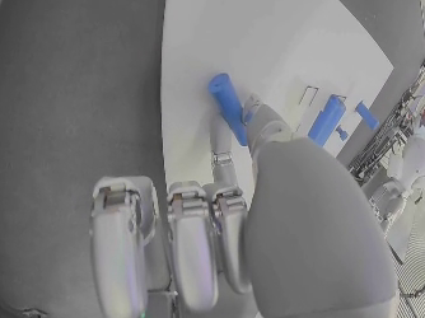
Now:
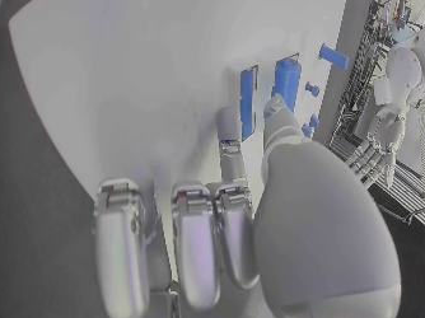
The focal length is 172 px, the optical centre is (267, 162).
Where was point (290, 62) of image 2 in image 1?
[339, 101]
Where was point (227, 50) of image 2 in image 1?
[307, 60]
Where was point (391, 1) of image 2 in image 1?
[422, 98]
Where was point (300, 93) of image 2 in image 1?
[334, 130]
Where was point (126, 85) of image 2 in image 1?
[246, 30]
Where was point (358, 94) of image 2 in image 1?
[368, 165]
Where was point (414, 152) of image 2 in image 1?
[402, 240]
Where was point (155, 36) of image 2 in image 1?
[279, 16]
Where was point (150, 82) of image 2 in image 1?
[260, 42]
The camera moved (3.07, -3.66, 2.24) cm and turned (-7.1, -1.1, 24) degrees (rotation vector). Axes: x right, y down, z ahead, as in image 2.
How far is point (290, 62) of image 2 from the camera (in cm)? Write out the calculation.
Match in image 1: (339, 101)
Lens distortion: too large to triangulate
Depth: about 15.1 cm
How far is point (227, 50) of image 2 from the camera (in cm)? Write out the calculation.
Match in image 1: (307, 60)
Lens distortion: too large to triangulate
Depth: about 10.9 cm
